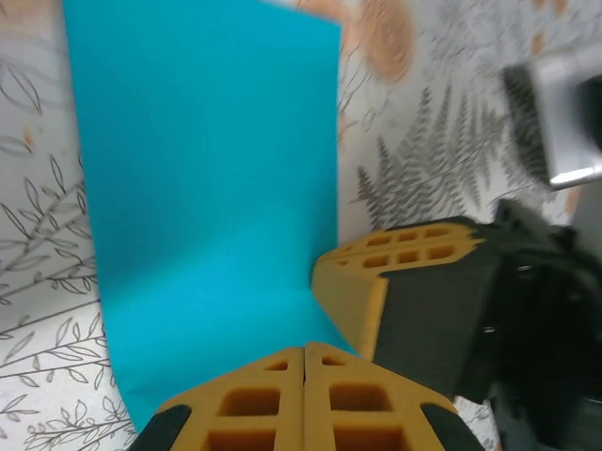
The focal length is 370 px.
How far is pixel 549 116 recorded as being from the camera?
0.341 ft

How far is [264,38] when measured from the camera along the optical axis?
0.128 meters

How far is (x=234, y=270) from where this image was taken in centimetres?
13.5

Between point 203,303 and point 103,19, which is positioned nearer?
point 103,19

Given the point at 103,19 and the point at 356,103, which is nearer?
the point at 103,19

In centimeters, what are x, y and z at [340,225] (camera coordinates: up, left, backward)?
(0.0, -2.0, -16.7)

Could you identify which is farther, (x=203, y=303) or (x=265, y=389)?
(x=203, y=303)

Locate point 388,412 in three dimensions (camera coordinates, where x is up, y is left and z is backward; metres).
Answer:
(-0.032, -0.016, -0.063)

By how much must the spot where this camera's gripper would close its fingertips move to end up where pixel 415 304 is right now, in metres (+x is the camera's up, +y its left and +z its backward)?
(0.008, -0.038, -0.032)

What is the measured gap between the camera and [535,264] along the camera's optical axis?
0.383 ft

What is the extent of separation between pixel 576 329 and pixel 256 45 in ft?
0.448

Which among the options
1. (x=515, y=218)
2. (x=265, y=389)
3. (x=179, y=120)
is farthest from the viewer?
(x=515, y=218)

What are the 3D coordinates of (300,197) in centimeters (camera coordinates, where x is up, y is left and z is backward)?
(1.1, -0.1, -15.0)

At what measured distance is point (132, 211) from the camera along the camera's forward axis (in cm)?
10.9

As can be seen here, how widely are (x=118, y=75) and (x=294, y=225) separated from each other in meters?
0.080

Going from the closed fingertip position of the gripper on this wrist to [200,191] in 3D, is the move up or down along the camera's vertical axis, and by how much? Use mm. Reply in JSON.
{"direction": "up", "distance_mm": 46}

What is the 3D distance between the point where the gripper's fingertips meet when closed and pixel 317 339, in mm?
77

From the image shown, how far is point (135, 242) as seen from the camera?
11.2 centimetres

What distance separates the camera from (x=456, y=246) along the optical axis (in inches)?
5.28

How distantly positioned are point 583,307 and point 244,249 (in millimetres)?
110

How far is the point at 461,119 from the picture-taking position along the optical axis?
0.718 feet

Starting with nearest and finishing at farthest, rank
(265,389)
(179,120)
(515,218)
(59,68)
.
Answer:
(265,389)
(59,68)
(179,120)
(515,218)

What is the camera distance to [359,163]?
0.169 m

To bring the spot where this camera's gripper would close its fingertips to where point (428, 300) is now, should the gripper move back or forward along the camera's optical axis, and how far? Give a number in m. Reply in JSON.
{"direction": "forward", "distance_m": 0.030}

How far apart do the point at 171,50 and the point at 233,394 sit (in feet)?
0.316

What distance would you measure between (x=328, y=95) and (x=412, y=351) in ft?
0.340
